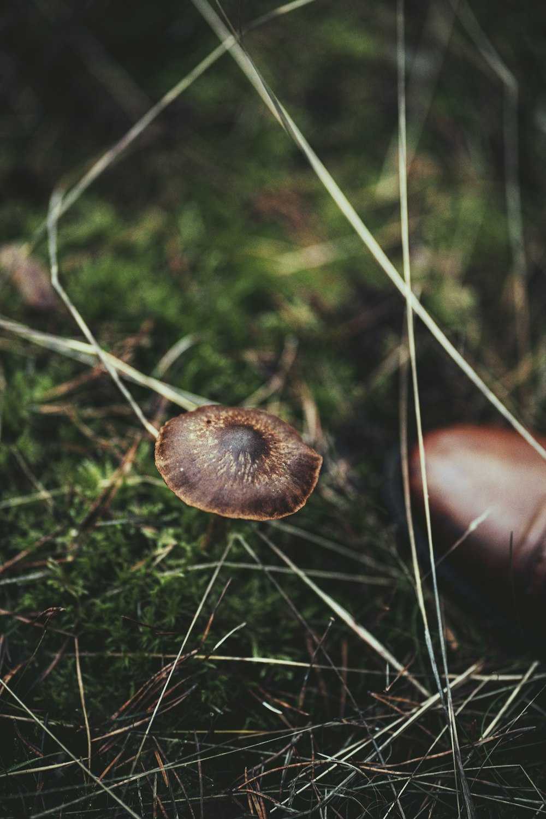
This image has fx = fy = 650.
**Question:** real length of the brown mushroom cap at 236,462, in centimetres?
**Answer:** roughly 3.8cm

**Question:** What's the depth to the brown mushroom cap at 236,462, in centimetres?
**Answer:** roughly 14.9cm

